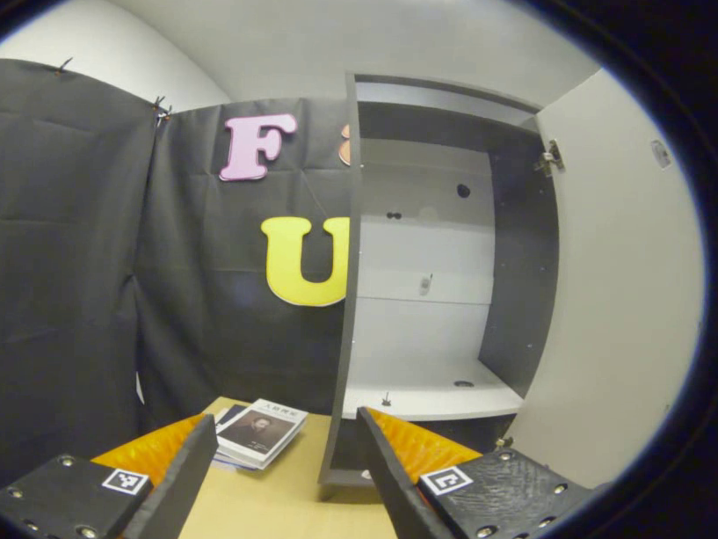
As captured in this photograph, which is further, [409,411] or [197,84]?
[197,84]

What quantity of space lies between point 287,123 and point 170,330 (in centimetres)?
95.0

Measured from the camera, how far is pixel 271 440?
0.51 metres

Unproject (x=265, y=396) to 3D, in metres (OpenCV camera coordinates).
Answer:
(-0.292, 0.485, 0.815)

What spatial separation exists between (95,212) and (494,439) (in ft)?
4.20

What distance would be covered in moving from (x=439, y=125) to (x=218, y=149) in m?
0.78

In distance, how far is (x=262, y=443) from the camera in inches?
19.36

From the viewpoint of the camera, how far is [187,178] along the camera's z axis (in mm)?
821

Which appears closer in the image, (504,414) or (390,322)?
(504,414)

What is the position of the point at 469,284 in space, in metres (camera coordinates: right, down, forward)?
(0.272, 0.036, 0.645)

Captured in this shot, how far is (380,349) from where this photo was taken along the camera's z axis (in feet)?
2.12

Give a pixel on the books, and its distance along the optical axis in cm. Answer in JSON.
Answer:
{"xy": [257, 433], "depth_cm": 52.5}

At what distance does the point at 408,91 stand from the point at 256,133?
71.7 cm

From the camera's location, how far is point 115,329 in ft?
2.09

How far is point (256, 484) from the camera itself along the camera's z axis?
43.6 cm

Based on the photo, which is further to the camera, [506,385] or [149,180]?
[149,180]

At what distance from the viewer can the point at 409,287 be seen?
64.0 cm

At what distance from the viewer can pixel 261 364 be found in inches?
31.86
